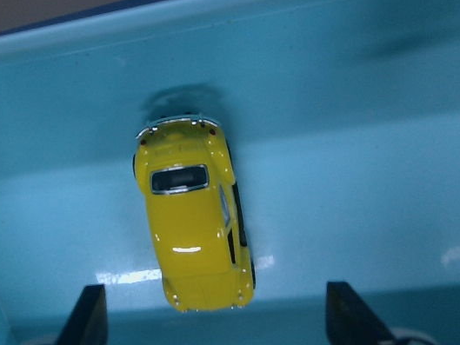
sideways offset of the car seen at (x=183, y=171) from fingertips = Left by 1.2 cm.
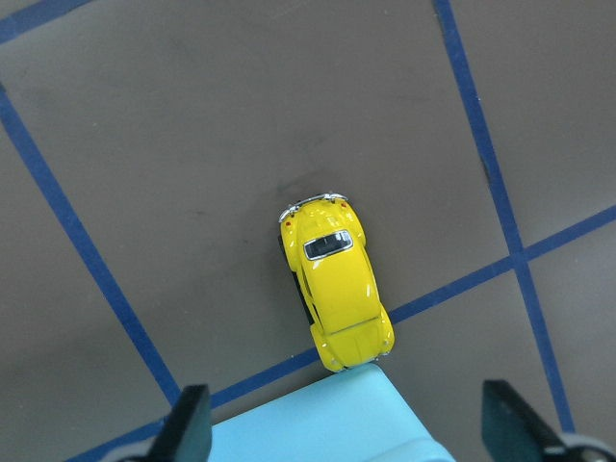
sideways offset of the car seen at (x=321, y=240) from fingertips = Left by 0.6 cm.
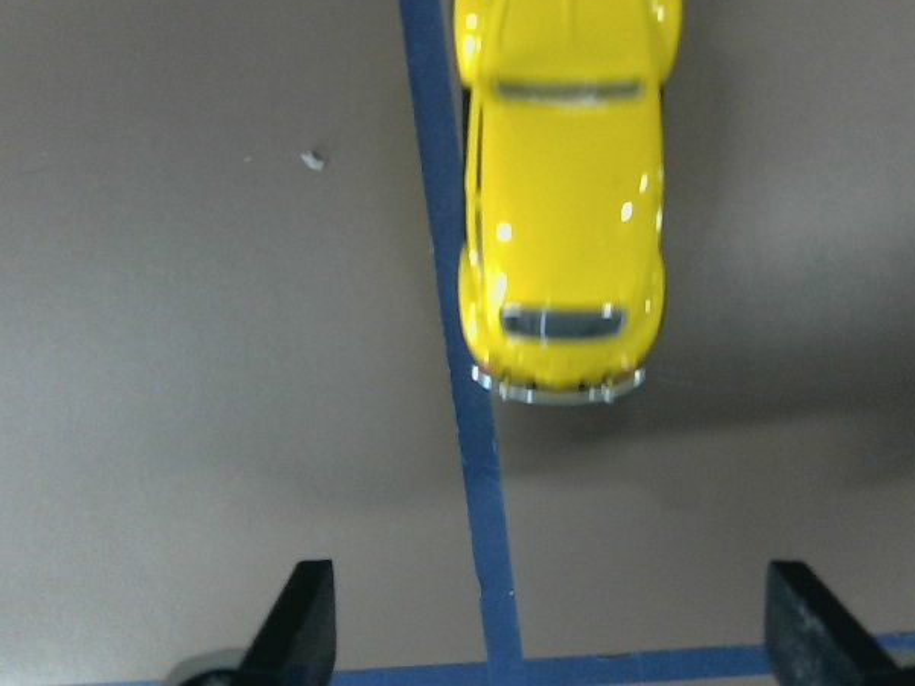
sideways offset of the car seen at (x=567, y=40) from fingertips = Right by 0.2 cm.
